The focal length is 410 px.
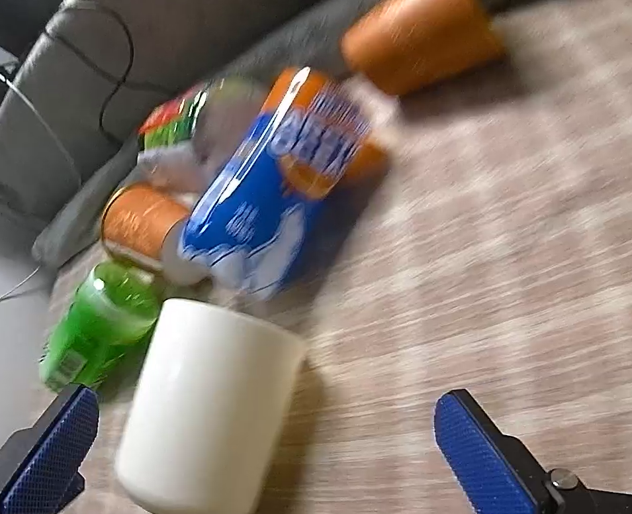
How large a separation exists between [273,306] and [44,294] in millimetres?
503

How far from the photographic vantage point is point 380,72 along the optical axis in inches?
8.54

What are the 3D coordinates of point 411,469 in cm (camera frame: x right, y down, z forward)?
(4.2, 8.7, 15.1)

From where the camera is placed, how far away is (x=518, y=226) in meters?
0.171

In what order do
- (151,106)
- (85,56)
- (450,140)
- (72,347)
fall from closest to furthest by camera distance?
(450,140) < (72,347) < (85,56) < (151,106)

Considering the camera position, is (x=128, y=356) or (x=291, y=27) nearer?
(x=291, y=27)

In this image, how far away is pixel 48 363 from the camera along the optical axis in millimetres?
280

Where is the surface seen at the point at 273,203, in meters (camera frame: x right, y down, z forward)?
(-0.021, -0.027, 0.205)

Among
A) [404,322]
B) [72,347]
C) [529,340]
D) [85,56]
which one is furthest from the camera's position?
[85,56]

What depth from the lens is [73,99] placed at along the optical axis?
0.343m

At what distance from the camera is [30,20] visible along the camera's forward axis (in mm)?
692

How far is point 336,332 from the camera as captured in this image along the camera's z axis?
207mm

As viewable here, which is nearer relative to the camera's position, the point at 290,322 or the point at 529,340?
the point at 529,340

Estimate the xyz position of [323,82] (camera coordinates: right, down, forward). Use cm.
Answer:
(0.6, -9.4, 20.8)

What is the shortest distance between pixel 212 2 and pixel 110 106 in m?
0.161

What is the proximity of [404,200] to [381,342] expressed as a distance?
7.8 cm

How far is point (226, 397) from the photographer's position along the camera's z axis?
0.509 feet

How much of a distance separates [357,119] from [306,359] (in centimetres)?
13.3

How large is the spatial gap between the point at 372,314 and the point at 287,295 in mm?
60

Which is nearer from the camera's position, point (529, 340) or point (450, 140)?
point (529, 340)

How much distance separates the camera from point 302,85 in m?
0.209

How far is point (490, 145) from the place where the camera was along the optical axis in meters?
0.197

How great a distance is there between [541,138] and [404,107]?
93 millimetres
